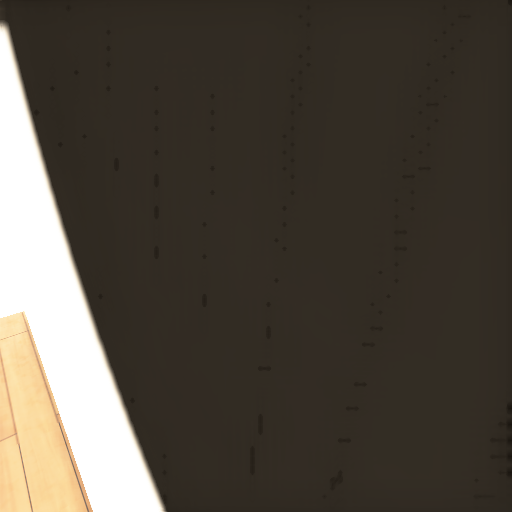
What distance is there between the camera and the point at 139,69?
0.144 m

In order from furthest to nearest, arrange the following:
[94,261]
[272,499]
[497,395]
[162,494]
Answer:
[162,494] > [94,261] > [272,499] > [497,395]

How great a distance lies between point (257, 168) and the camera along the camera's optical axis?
10.1 cm

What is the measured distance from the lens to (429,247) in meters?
0.067

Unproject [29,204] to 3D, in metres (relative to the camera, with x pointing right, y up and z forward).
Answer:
(-0.016, 0.004, 0.026)

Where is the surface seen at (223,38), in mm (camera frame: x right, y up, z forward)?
(-9, 59, 97)

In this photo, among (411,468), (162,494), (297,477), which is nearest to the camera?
(411,468)

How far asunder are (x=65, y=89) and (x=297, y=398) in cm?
24.8

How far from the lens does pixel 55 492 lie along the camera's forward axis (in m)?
1.027

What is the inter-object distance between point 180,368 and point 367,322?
0.150m

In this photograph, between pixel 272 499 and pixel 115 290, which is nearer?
pixel 272 499

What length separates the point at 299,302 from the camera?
102 millimetres

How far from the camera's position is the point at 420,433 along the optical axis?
0.080 metres

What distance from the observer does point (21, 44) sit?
1.061 feet

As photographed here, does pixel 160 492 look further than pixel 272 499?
Yes

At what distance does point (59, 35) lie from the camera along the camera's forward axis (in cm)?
22.0

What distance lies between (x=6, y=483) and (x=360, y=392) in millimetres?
1371

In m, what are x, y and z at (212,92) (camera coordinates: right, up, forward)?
(-0.013, 0.049, 0.108)

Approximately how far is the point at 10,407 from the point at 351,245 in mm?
1608

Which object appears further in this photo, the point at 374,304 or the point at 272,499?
the point at 272,499

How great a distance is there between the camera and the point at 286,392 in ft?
0.397

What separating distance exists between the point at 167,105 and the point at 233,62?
4.5cm

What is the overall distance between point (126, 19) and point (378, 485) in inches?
7.11
